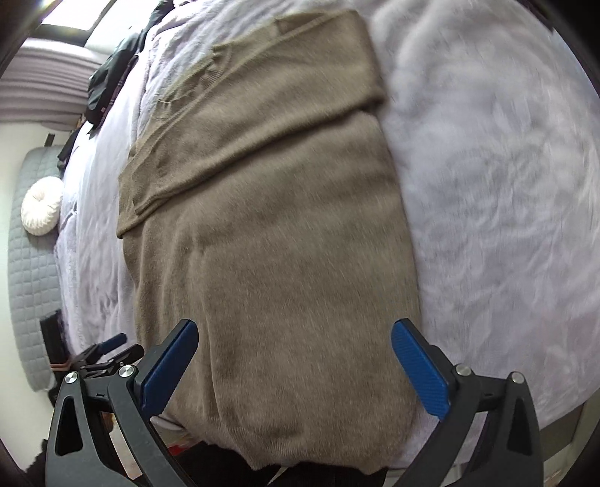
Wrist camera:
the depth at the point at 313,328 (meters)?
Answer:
0.176
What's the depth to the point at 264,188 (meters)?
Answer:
0.193
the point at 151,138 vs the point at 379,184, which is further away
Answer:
point at 151,138
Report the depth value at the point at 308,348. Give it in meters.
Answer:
0.175
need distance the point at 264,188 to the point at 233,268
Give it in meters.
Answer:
0.080
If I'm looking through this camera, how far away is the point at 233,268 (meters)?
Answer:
0.213
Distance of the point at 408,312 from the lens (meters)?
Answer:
0.143
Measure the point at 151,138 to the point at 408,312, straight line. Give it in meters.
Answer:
0.410
